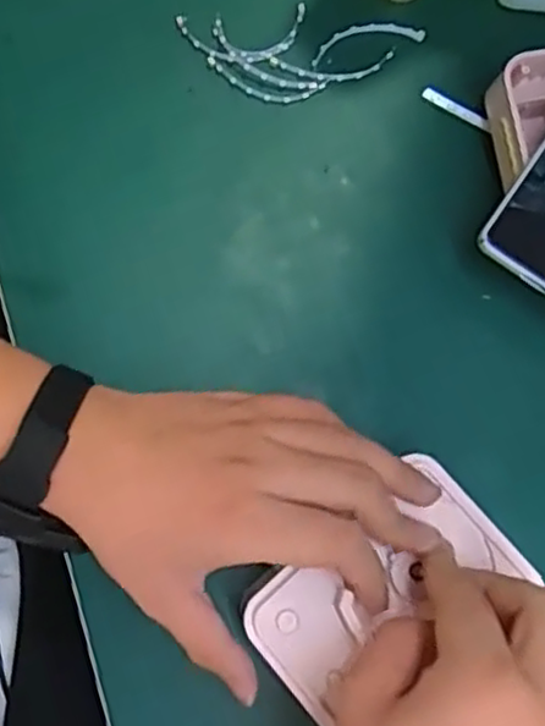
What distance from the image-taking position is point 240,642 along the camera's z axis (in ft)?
1.316

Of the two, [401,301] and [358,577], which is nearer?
[358,577]

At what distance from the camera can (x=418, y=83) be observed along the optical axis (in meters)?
0.488

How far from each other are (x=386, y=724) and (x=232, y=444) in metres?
0.127

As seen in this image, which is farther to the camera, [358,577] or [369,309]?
[369,309]

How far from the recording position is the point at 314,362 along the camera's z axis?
1.557 feet

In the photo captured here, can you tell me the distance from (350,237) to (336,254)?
0.52 inches

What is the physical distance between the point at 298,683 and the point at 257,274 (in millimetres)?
217

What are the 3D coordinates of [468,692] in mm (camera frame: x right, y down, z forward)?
(71, 119, 315)

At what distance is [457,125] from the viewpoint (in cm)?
48.4

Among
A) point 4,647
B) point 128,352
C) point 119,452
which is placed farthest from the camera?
point 4,647

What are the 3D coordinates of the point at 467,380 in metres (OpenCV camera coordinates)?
(0.117, 0.009, 0.497)

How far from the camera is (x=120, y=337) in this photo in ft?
1.543

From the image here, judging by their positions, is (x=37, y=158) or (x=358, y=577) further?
(x=37, y=158)

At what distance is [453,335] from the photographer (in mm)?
484

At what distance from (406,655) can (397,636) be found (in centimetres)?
1.6

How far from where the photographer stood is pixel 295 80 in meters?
0.482

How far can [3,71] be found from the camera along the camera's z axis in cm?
47.8

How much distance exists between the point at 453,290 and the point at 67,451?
0.243 metres

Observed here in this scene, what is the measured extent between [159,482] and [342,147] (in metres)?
0.242

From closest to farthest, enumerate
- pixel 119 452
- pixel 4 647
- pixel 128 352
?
1. pixel 119 452
2. pixel 128 352
3. pixel 4 647

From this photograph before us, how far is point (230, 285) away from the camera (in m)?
0.471

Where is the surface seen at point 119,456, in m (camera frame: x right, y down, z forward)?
(-0.071, 0.042, 0.368)
